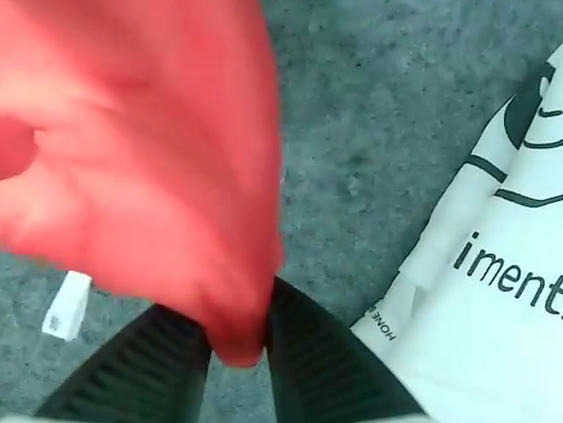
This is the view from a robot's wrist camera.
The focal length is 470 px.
(1) I'd like the distance from the camera to the white printed cloth shirt at <521, 299>.
Solution: 211 millimeters.
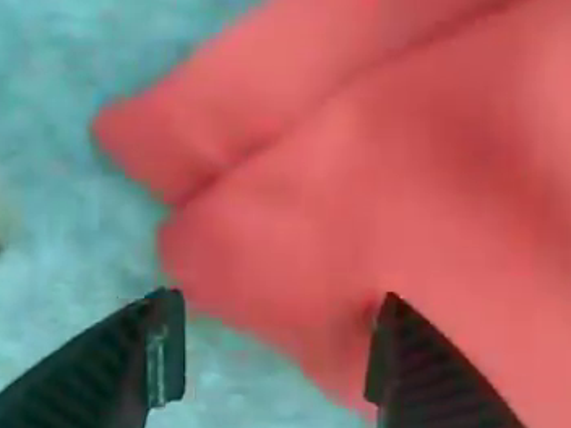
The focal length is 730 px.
(2) I'd like the distance from the camera to the red shirt at <466, 162>.
Solution: 133 millimeters.
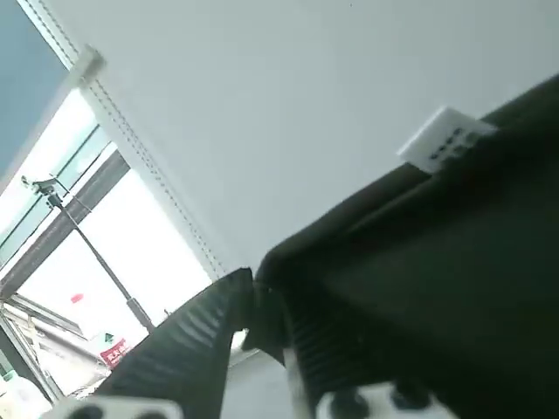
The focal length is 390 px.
(3) I'd like the distance from the camera to pixel <432, 18>.
Solution: 503 millimeters.
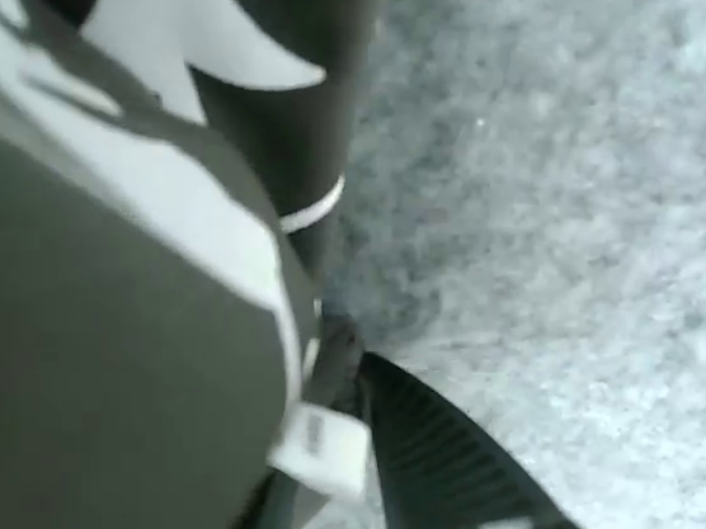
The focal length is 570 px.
(4) I'd like the distance from the camera to pixel <634, 407>.
Solution: 135 millimeters.
